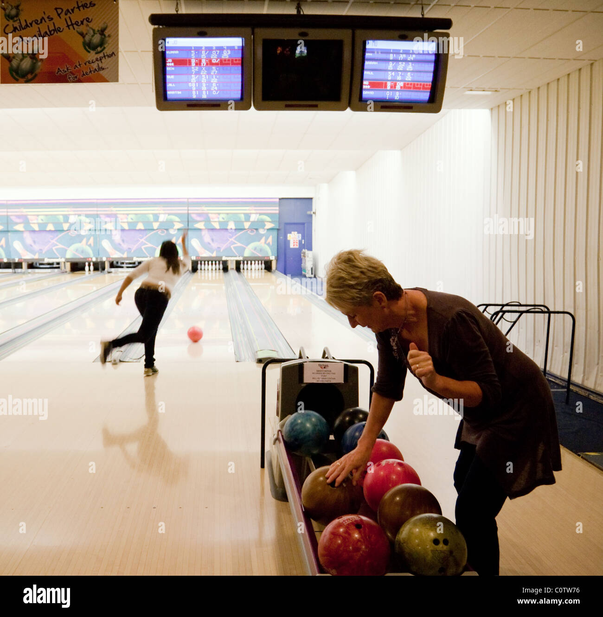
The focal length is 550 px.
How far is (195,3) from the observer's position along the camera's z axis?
3256mm

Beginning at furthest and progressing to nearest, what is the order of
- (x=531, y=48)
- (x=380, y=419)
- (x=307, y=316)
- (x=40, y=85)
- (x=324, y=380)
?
(x=307, y=316), (x=40, y=85), (x=531, y=48), (x=324, y=380), (x=380, y=419)

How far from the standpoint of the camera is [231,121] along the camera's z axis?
6211 millimetres

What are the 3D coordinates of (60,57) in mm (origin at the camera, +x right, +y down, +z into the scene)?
(-1336, -1392, 3041)

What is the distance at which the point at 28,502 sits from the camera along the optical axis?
94.7 inches

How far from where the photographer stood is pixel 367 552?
152 centimetres

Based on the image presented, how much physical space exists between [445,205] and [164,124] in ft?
11.2

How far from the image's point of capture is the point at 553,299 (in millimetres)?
4531

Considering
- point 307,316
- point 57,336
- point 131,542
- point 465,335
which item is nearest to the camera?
point 465,335

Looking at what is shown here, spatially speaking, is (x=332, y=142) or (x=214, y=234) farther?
(x=214, y=234)

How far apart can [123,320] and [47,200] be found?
365 inches

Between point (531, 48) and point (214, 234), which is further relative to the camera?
point (214, 234)

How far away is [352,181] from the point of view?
11320mm

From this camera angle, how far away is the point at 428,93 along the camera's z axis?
321cm

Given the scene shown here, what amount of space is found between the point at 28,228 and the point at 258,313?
9927 mm

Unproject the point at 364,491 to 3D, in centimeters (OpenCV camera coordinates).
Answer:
(23, 66, 197)

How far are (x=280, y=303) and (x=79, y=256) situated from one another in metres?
8.62

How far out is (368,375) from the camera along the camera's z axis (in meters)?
4.58

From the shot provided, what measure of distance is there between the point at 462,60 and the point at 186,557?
3.78m

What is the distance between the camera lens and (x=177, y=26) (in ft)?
9.71

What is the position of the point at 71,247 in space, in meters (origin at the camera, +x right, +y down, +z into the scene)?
(-6.43, -1.71, 15.33)

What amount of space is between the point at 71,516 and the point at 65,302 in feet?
24.7

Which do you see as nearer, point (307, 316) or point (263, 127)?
point (263, 127)
